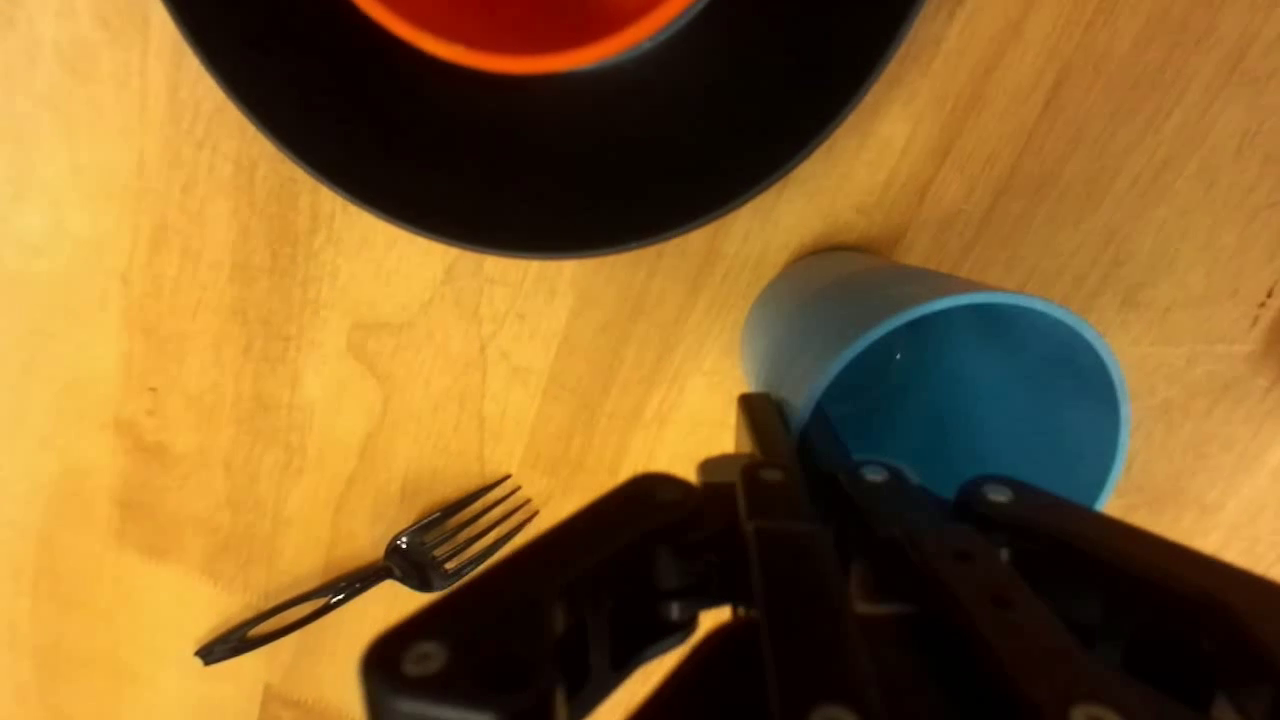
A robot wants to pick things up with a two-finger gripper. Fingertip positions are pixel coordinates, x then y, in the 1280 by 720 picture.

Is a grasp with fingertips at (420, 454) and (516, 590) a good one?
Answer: Yes

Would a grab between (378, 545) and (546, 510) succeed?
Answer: No

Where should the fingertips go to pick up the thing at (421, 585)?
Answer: [[416, 485], [484, 577]]

